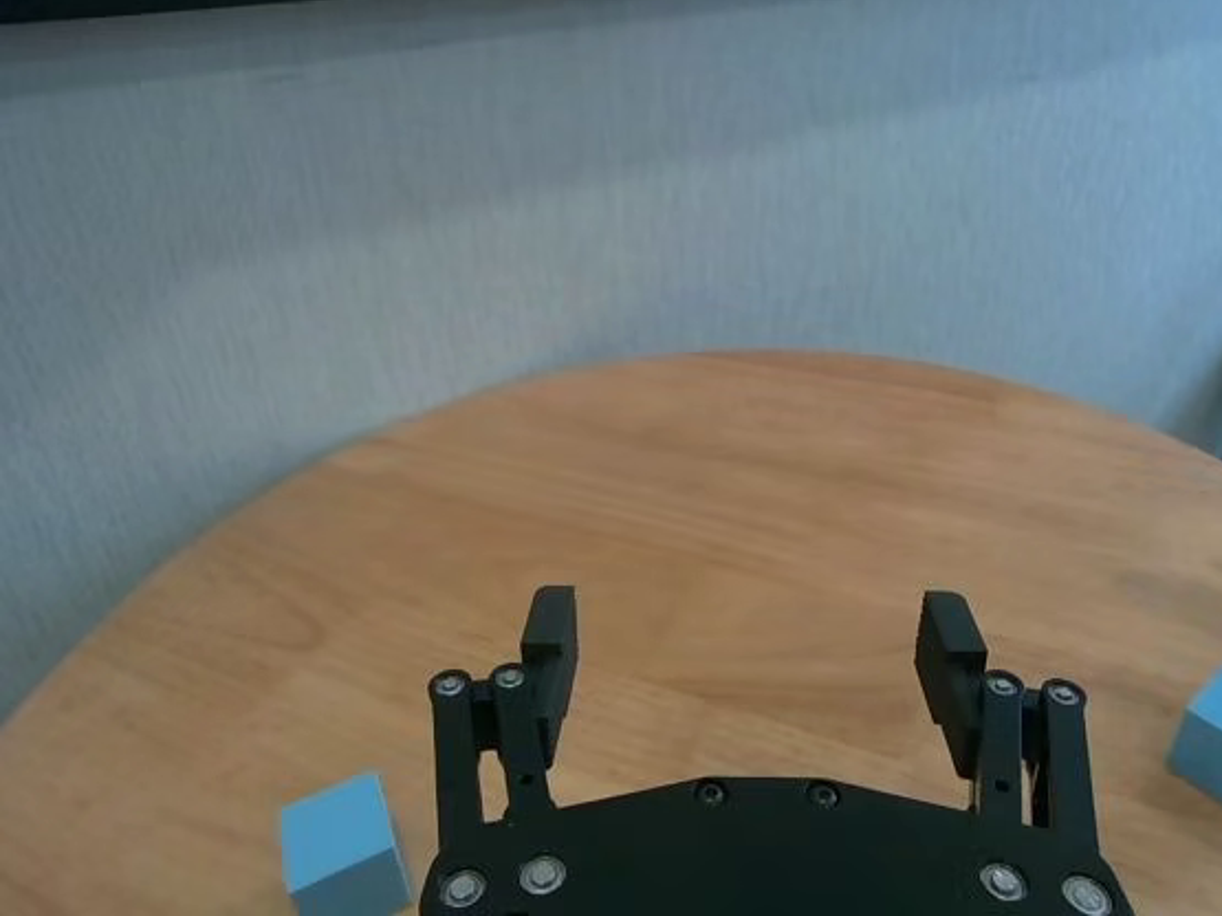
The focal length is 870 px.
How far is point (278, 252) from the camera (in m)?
0.448
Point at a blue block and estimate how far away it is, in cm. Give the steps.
Location: (344, 842)
Edge pixels: (282, 867), (400, 839)
Size in pixels = √((400 - 282)² + (867 - 839)²) = 121 px
Actual size ≈ 3.4 cm
Depth = focal length · actual size / size in pixels = 870 · 3.4 / 121 = 24.4 cm
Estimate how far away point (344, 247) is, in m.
0.469
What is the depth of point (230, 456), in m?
0.472
